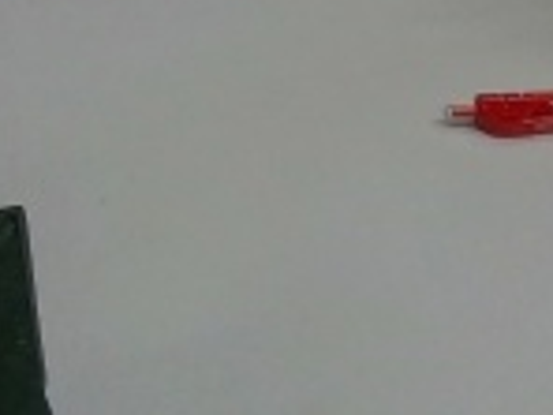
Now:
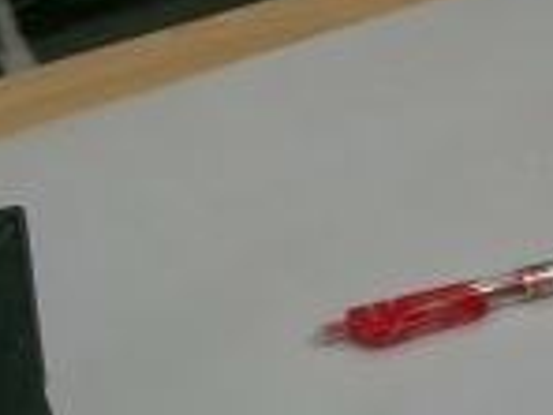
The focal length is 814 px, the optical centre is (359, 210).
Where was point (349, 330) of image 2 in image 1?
[474, 116]
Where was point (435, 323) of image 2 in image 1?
out of view
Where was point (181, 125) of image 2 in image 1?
out of view
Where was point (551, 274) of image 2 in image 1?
out of view
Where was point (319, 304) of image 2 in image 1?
[444, 98]
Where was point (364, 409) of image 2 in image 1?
[482, 181]
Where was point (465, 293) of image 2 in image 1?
out of view
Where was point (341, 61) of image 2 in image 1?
out of view
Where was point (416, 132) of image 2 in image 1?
out of view
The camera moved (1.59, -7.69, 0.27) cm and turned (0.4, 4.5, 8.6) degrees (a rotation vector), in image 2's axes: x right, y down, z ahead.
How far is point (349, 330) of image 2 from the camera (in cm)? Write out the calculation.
Same point in image 1: (474, 116)
Lens distortion: small
Without the rotation = (474, 116) rotated by (-0.4, -4.5, -8.6) degrees = (395, 111)
Parallax in y = 111 − 330 = -219 px
Pixels from centre = 111 − 210 = -99 px
Depth = (focal length × move down − pixels from centre × move ahead) ÷ parallax = (814 × (-7.69) − (-99) × 0.27) ÷ (-219) = (-6259.66 − (-26.73)) ÷ (-219) = -6232.93 ÷ (-219) = 28.5 cm
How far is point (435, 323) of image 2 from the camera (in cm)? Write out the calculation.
Same point in image 1: out of view, so can't triangulate
Estimated depth ≈ 28.7 cm
